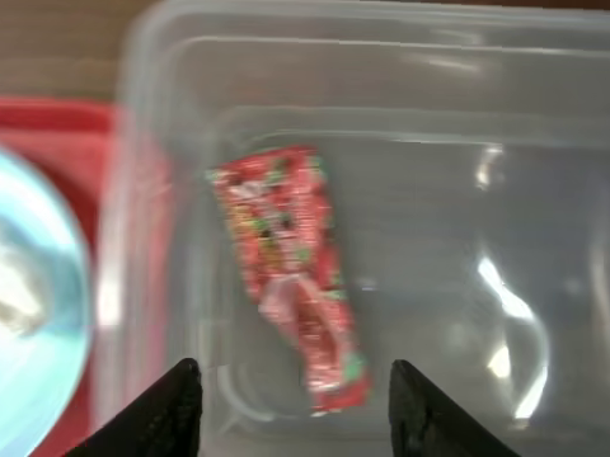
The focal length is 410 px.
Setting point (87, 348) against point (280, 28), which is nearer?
point (280, 28)

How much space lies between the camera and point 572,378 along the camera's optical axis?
0.230 meters

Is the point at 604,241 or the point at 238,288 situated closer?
the point at 238,288

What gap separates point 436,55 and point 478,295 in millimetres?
139

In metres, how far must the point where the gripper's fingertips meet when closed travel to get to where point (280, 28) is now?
0.107

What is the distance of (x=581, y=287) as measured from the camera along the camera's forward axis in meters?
0.237

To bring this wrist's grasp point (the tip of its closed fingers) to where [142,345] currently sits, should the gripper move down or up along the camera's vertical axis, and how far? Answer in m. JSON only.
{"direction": "down", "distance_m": 0.025}

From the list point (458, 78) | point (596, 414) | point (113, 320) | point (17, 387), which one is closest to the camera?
point (113, 320)

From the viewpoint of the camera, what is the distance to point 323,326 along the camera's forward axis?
0.208 m

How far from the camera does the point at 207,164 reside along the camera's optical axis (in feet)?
0.708

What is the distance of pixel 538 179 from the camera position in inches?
9.53

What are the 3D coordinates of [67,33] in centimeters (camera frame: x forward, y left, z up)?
(23.1, 13.6, 11.2)

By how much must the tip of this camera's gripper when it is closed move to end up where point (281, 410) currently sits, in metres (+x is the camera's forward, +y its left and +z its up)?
(0.120, 0.010, -0.061)

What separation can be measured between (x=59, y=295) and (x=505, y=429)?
244 millimetres

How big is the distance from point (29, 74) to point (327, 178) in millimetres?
177

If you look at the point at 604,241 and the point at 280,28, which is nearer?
the point at 280,28

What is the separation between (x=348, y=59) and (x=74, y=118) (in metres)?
0.152

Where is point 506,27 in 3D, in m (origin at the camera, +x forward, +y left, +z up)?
(0.139, -0.068, 0.068)

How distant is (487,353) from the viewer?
228 millimetres

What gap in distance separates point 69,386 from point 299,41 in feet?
0.618

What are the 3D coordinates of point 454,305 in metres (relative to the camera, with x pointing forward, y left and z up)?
(0.230, -0.083, -0.042)

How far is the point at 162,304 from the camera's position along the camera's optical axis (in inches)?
8.24

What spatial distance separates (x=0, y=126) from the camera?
0.703 feet

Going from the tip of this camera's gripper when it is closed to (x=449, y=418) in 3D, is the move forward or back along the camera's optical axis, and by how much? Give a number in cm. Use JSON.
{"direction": "back", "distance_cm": 2.9}

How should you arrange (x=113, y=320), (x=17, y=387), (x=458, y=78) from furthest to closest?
(x=17, y=387)
(x=458, y=78)
(x=113, y=320)

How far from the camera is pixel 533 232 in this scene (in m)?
0.239

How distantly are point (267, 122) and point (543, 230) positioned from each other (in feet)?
0.552
